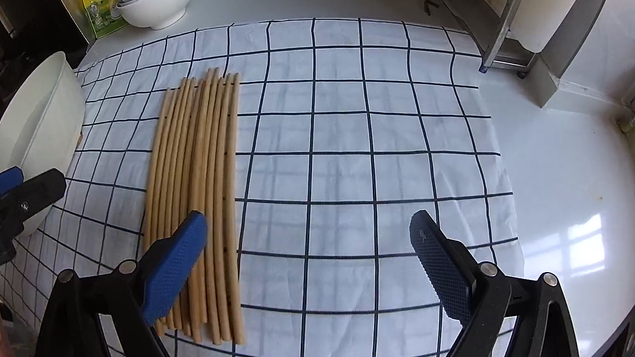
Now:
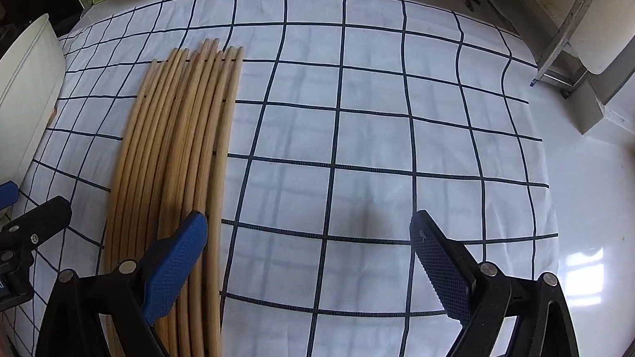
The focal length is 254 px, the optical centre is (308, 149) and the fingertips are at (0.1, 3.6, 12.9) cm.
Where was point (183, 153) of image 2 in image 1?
[202, 156]
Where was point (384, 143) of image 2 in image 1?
[348, 133]
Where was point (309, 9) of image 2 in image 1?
[287, 37]
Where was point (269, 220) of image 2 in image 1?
[269, 195]
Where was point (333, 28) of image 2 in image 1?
[306, 51]
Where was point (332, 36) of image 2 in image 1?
[306, 57]
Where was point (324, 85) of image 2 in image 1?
[302, 96]
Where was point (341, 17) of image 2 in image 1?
[311, 41]
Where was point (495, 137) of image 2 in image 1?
[442, 120]
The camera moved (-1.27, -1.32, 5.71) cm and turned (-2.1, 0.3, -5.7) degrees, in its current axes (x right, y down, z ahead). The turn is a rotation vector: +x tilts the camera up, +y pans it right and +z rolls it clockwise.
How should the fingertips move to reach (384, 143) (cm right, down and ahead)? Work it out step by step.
In image 1: (348, 133)
Lens distortion: too large to triangulate
Depth ≈ 14.7 cm
Right of the camera = (x − centre x) × depth / focal length = (384 − 308) × 14.7 / 254 = 4.4 cm
Down from the camera = (y − centre y) × depth / focal length = (143 − 149) × 14.7 / 254 = -0.3 cm
Offset = (right, down, depth) − fingertips = (4.4, -0.3, 14.7) − (0.1, 3.6, 12.9) = (4.3, -3.9, 1.8) cm
Between the fingers? no
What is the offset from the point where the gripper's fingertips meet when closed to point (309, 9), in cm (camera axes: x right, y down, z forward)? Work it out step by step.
In image 1: (287, 37)
Lens distortion: too large to triangulate
Depth ≈ 18.1 cm
Right of the camera ≈ 0.1 cm
Down from the camera ≈ -11.2 cm
Offset = (right, down, depth) − fingertips = (0.1, -11.2, 18.1) − (0.1, 3.6, 12.9) = (0.0, -14.8, 5.2) cm
Between the fingers? no
